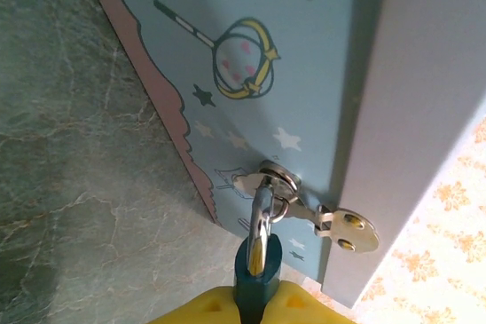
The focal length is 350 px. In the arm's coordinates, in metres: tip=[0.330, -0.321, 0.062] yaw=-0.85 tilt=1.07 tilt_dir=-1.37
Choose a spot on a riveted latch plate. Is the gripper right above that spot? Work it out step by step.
Riveted latch plate: at (348, 229)
Spot straight below the gripper: (119, 225)
Offset right in the image ≈ 0.026 m
Offset up in the image ≈ 0.017 m
Image right, in the arm's axes = (cos(yaw), sin(yaw)) = (cos(-0.85), sin(-0.85)) = (0.660, -0.751)
Image up, in the arm's axes = (-sin(yaw), cos(yaw)) = (0.751, 0.660)
Move = offset right × image right + offset up × image up = 0.026 × (0.660, -0.751) + 0.017 × (0.751, 0.660) = (0.030, -0.008) m
Target = tip + move = (0.330, -0.321) + (0.030, -0.008) = (0.360, -0.329) m
Length of the move = √(0.030² + (-0.008)²) = 0.031 m
Lined up (within 0.02 m)? 0.031 ≥ 0.02, so no
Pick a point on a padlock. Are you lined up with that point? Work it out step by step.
Padlock: at (257, 271)
Spot straight below the gripper: (119, 225)
Offset right in the image ≈ 0.003 m
Offset up in the image ≈ 0.019 m (measured in the arm's xy plane; from this camera angle, the point appears below the landing spot)
Image right, in the arm's axes = (cos(yaw), sin(yaw)) = (cos(-0.85), sin(-0.85)) = (0.660, -0.751)
Image up, in the arm's axes = (-sin(yaw), cos(yaw)) = (0.751, 0.660)
Move = offset right × image right + offset up × image up = 0.003 × (0.660, -0.751) + 0.019 × (0.751, 0.660) = (0.016, 0.010) m
Target = tip + move = (0.330, -0.321) + (0.016, 0.010) = (0.346, -0.311) m
Length of the move = √(0.016² + 0.010²) = 0.019 m
Lined up (within 0.02 m)? 0.019 < 0.02, so yes
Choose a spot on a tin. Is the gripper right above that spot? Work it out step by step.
Tin: at (232, 18)
Spot straight below the gripper: (119, 225)
Offset right in the image ≈ 0.020 m
Offset up in the image ≈ 0.067 m
Image right, in the arm's axes = (cos(yaw), sin(yaw)) = (cos(-0.85), sin(-0.85)) = (0.660, -0.751)
Image up, in the arm's axes = (-sin(yaw), cos(yaw)) = (0.751, 0.660)
Move = offset right × image right + offset up × image up = 0.020 × (0.660, -0.751) + 0.067 × (0.751, 0.660) = (0.064, 0.029) m
Target = tip + move = (0.330, -0.321) + (0.064, 0.029) = (0.394, -0.292) m
Length of the move = √(0.064² + 0.029²) = 0.070 m
Lined up (within 0.02 m)? 0.070 ≥ 0.02, so no
